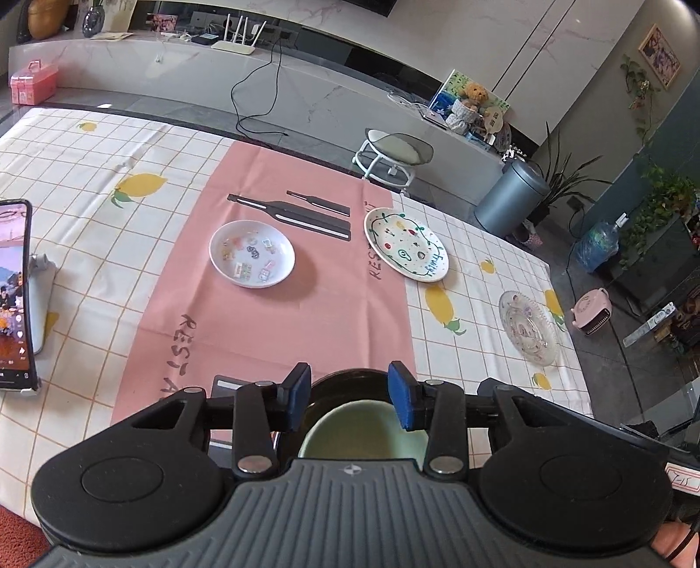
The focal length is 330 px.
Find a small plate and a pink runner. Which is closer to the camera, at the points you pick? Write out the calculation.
Small plate: at (409, 247), depth ≈ 46.8 cm
Pink runner: at (339, 312), depth ≈ 35.2 cm
Compare the depths: 35.2 < 46.8
Closer: pink runner
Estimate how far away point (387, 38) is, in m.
1.20
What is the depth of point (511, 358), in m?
0.43
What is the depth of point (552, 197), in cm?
163.5
